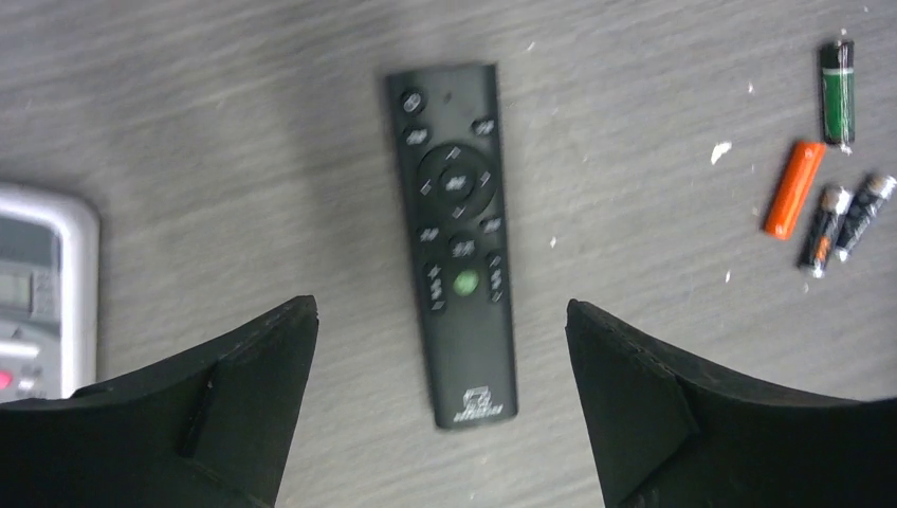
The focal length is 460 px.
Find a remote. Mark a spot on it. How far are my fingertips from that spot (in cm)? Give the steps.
Where the fingertips would meet: pixel (438, 311), depth ≈ 14.9 cm
Remote: pixel (443, 97), depth ≈ 15.7 cm
Ahead = object depth − fingertip depth = 15.7 − 14.9 = 0.8 cm
Right of the fingertips ≈ 0.1 cm
Down from the fingertips ≈ -7.3 cm
Distance = √(ahead² + right² + down²) = √(0.8² + 0.1² + (-7.3)²) = 7.3 cm
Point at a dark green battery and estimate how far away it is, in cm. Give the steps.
Pixel: (836, 55)
Edges: (836, 41), (839, 145)
Span in pixels = √((839 − 836)² + (145 − 41)²) = 104 px
Real span ≈ 4.3 cm
Distance = focal length × real span ÷ span in pixels = 460 × 4.3 ÷ 104 = 19.0 cm
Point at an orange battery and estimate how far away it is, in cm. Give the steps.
Pixel: (808, 153)
Edges: (775, 237), (812, 141)
Span in pixels = √((812 − 775)² + (237 − 141)²) = 103 px
Real span ≈ 4.4 cm
Distance = focal length × real span ÷ span in pixels = 460 × 4.4 ÷ 103 = 19.7 cm
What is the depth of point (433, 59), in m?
0.164
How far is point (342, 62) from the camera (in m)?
0.158
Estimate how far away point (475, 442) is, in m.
0.225
